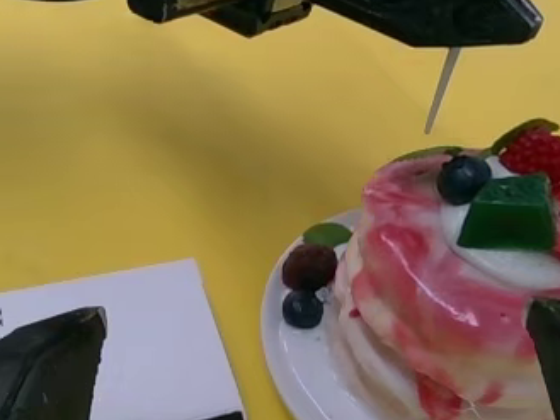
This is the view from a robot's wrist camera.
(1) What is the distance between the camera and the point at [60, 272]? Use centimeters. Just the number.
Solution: 24.0
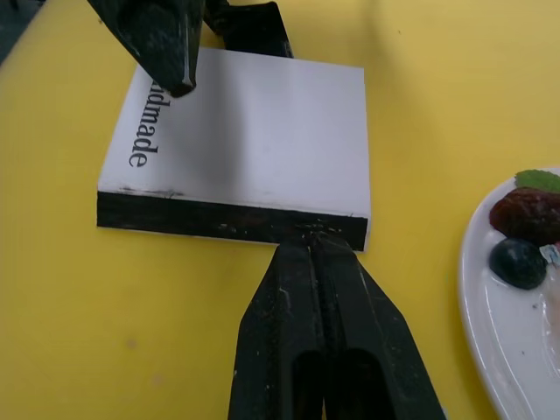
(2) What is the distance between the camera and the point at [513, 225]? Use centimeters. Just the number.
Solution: 9.7
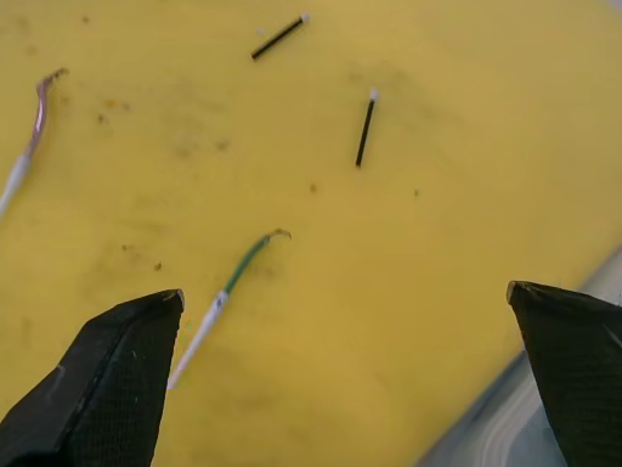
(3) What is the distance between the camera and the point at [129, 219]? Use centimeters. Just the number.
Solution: 19.1
